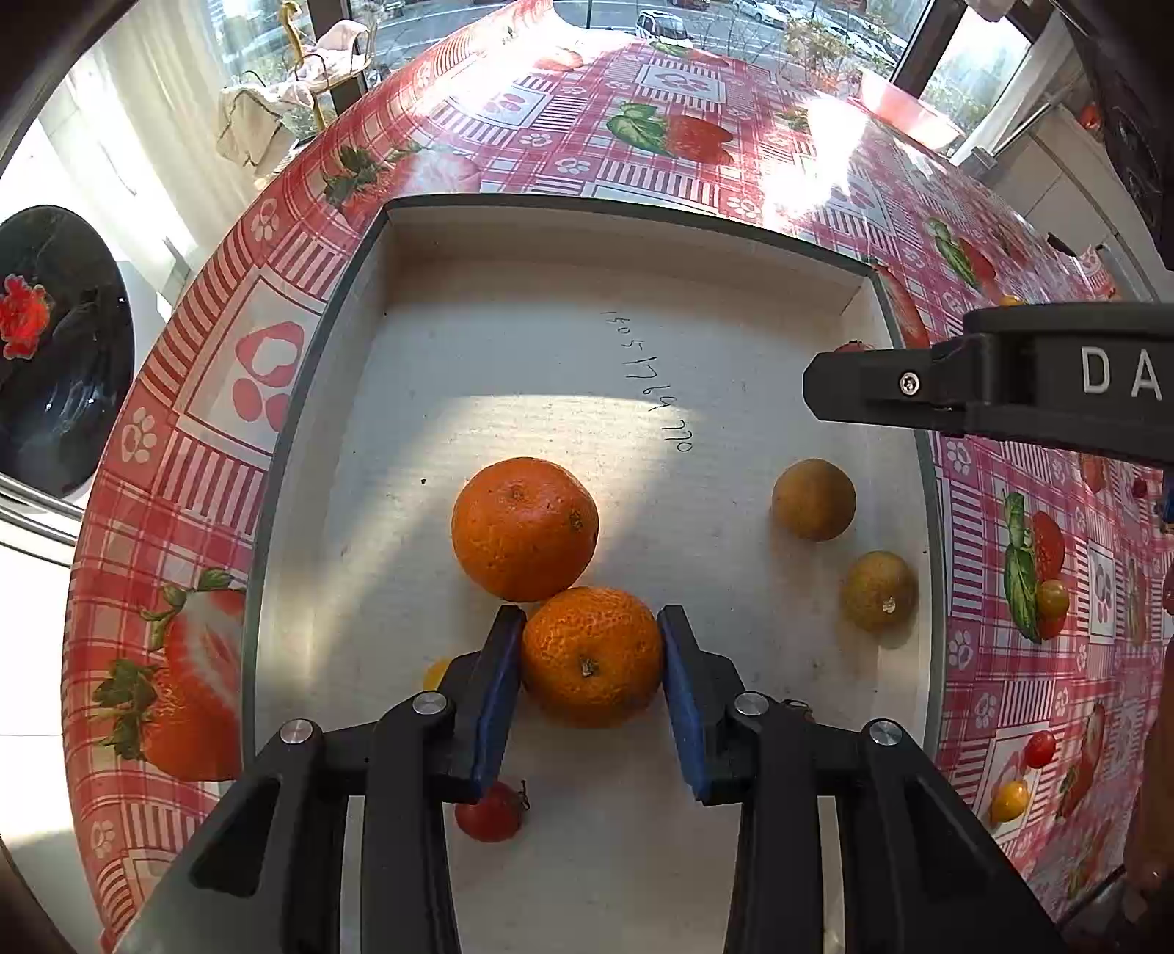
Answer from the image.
Q: How much is the width of the dimpled orange mandarin seen at column 591, row 657?
a. 3.3 cm
b. 2.0 cm
A: a. 3.3 cm
Q: What's the as-the-crow-flies distance from the dimpled orange mandarin seen at column 591, row 657 to the half-filled shallow white cardboard tray seen at column 513, row 243?
a. 15.6 cm
b. 33.0 cm
A: a. 15.6 cm
